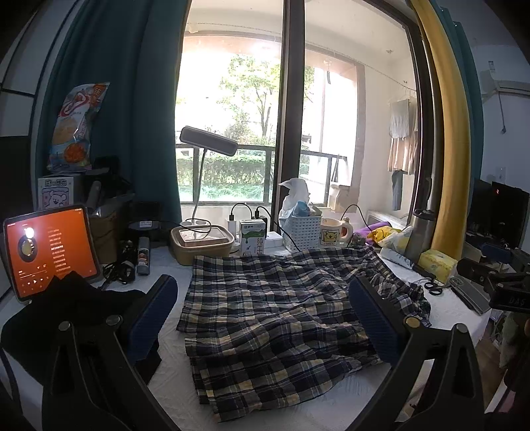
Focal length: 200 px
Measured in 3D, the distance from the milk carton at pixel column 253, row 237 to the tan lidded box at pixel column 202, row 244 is 13.3 cm.
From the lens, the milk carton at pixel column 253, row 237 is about 52.5 cm away.
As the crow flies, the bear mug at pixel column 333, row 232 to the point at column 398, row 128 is 160.6 cm.
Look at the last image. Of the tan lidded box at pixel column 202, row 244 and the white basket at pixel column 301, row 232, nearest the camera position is the tan lidded box.
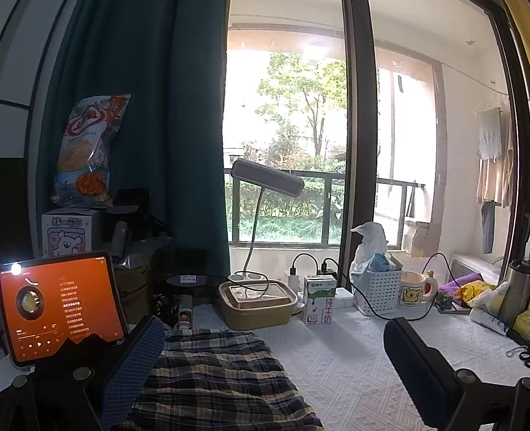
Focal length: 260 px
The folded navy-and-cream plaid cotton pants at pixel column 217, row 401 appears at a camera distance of 24.8 cm.
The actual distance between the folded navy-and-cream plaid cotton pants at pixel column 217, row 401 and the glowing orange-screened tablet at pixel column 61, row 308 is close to 31.2 cm.
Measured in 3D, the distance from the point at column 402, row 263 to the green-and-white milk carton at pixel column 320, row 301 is 198.4 cm.
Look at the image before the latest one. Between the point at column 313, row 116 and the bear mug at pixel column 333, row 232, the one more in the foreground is the bear mug at pixel column 333, row 232.
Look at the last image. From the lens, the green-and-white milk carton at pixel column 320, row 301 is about 52.0 cm away.
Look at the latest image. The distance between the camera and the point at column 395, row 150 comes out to 220.1 cm.
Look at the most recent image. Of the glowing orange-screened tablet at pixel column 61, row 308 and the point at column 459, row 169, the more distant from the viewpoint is the point at column 459, row 169.
